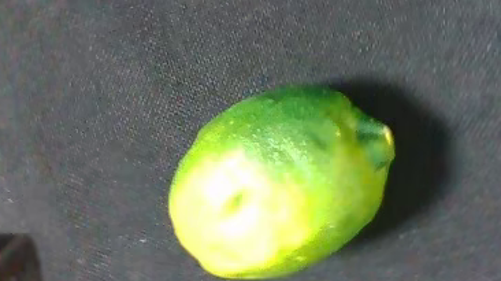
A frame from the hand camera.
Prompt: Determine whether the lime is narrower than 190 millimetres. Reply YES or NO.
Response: YES.

